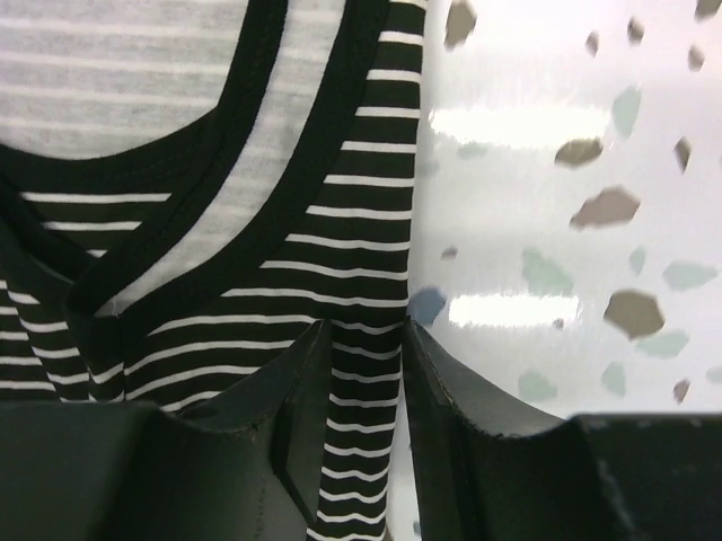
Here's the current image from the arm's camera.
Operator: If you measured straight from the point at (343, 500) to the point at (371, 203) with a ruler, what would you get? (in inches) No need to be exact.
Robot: 4
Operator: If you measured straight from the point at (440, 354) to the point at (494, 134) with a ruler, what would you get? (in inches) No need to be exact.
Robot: 3
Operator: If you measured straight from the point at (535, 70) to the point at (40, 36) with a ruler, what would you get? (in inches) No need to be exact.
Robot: 6
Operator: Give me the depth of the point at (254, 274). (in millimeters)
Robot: 144
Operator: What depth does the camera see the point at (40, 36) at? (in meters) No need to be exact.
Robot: 0.13
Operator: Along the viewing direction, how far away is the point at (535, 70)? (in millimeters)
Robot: 129
